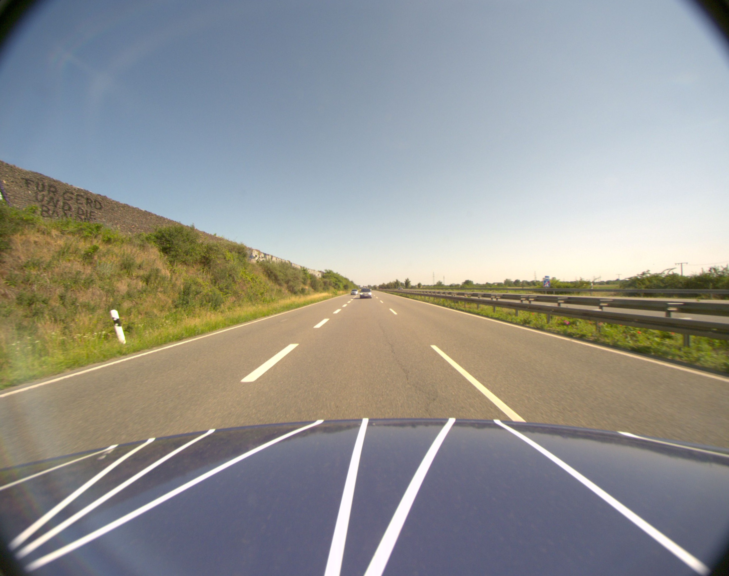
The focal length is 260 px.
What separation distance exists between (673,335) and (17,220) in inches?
811

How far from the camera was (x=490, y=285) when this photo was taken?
44496 millimetres

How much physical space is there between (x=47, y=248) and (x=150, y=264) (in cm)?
421

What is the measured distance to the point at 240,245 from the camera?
2605 centimetres

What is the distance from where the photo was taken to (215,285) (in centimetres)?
1877

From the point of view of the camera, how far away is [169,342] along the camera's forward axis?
834cm

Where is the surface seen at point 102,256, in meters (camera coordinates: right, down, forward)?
(-12.60, -1.64, 12.23)

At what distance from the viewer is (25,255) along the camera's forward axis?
372 inches

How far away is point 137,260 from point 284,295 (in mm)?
17797

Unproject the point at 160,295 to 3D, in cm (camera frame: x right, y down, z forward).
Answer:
(-1080, 24, 1348)

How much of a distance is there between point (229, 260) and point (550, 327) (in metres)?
22.3

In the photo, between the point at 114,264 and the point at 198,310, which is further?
the point at 198,310

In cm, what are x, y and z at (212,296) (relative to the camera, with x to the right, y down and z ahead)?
(-982, 38, 1634)

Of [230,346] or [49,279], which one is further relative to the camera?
[49,279]

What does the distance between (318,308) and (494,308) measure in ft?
46.9

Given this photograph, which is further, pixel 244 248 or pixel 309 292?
pixel 309 292

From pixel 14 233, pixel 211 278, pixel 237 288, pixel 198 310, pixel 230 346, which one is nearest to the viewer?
pixel 230 346

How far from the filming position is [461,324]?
10211 mm

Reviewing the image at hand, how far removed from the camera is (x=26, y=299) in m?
8.15

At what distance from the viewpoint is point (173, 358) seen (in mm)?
6854

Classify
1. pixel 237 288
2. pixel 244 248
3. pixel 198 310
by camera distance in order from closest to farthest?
pixel 198 310 → pixel 237 288 → pixel 244 248

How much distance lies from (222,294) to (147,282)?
4.42 m

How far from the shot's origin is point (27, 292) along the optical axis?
840 centimetres
